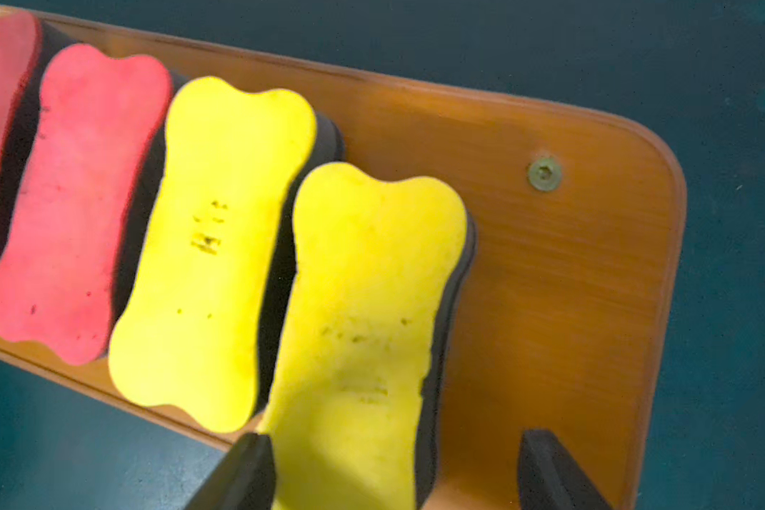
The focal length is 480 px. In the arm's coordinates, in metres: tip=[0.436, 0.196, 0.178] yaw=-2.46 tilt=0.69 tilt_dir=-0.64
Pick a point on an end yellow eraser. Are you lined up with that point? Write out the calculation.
End yellow eraser: at (367, 340)
Where the gripper would land, going straight down: (403, 473)
Gap right in the image ≈ -0.007 m
Gap up in the image ≈ 0.023 m
Image right, in the arm's axes = (cos(yaw), sin(yaw)) = (cos(-2.46), sin(-2.46)) = (-0.777, -0.630)
Image up, in the arm's axes = (-sin(yaw), cos(yaw)) = (0.630, -0.777)
Move = gap right · image right + gap up · image up = -0.007 · (-0.777, -0.630) + 0.023 · (0.630, -0.777) = (0.020, -0.013) m
New position = tip + move = (0.436, 0.196) + (0.020, -0.013) = (0.456, 0.183) m
Distance to move = √(0.020² + (-0.013)²) = 0.024 m
Lined up (within 0.02 m)? 0.024 ≥ 0.02, so no
